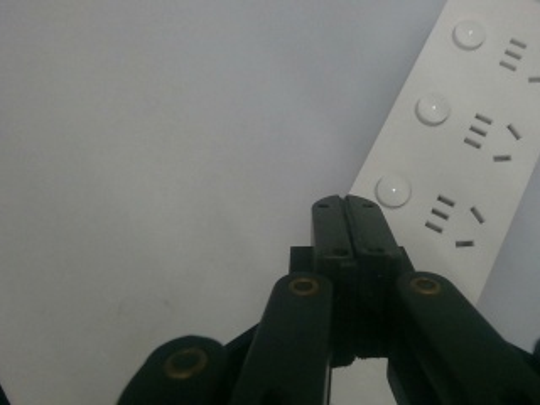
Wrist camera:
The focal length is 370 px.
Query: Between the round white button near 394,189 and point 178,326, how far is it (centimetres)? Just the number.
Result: 12.3
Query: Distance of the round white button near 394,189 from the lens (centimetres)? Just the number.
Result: 15.4
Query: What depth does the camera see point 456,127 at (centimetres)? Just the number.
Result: 15.7
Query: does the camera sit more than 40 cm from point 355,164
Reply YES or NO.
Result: NO
